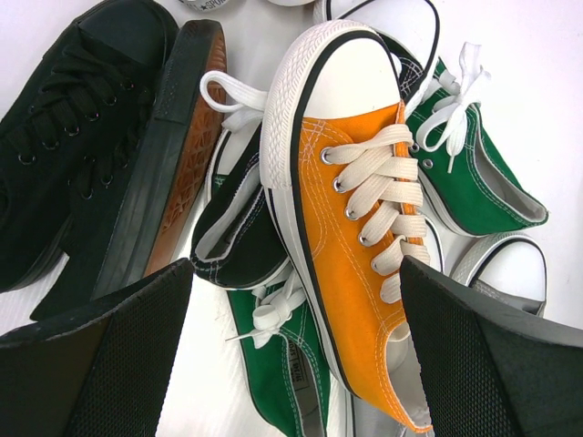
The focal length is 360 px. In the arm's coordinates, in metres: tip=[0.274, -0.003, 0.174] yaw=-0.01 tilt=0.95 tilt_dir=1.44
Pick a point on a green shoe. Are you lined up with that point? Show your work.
Green shoe: pixel (475, 193)
Where the gripper would land, going straight down: (273, 258)
Gap right in the image ≈ 0.167 m
Gap up in the image ≈ 0.049 m
Image right, in the arm's axes = (cos(yaw), sin(yaw)) = (cos(-0.01), sin(-0.01)) = (1.000, -0.010)
Image up, in the arm's axes = (-sin(yaw), cos(yaw)) = (0.010, 1.000)
Move = gap right × image right + gap up × image up = 0.167 × (1.000, -0.010) + 0.049 × (0.010, 1.000) = (0.167, 0.047) m
Target = tip + move = (0.274, -0.003) + (0.167, 0.047) = (0.441, 0.044) m
Length of the move = √(0.167² + 0.047²) = 0.173 m
Lined up (within 0.02 m)? 0.173 ≥ 0.02, so no
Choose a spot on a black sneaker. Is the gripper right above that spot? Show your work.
Black sneaker: pixel (124, 236)
Where the gripper would land, going straight down: (273, 258)
Gap right in the image ≈ -0.092 m
Gap up in the image ≈ 0.014 m
Image right, in the arm's axes = (cos(yaw), sin(yaw)) = (cos(-0.01), sin(-0.01)) = (1.000, -0.010)
Image up, in the arm's axes = (-sin(yaw), cos(yaw)) = (0.010, 1.000)
Move = gap right × image right + gap up × image up = -0.092 × (1.000, -0.010) + 0.014 × (0.010, 1.000) = (-0.092, 0.015) m
Target = tip + move = (0.274, -0.003) + (-0.092, 0.015) = (0.182, 0.012) m
Length of the move = √((-0.092)² + 0.015²) = 0.093 m
Lined up (within 0.02 m)? 0.093 ≥ 0.02, so no
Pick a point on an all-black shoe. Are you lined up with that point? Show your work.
All-black shoe: pixel (82, 108)
Where the gripper would land, going straight down: (273, 258)
Gap right in the image ≈ -0.125 m
Gap up in the image ≈ 0.100 m
Image right, in the arm's axes = (cos(yaw), sin(yaw)) = (cos(-0.01), sin(-0.01)) = (1.000, -0.010)
Image up, in the arm's axes = (-sin(yaw), cos(yaw)) = (0.010, 1.000)
Move = gap right × image right + gap up × image up = -0.125 × (1.000, -0.010) + 0.100 × (0.010, 1.000) = (-0.124, 0.101) m
Target = tip + move = (0.274, -0.003) + (-0.124, 0.101) = (0.150, 0.098) m
Length of the move = √((-0.124)² + 0.101²) = 0.160 m
Lined up (within 0.02 m)? 0.160 ≥ 0.02, so no
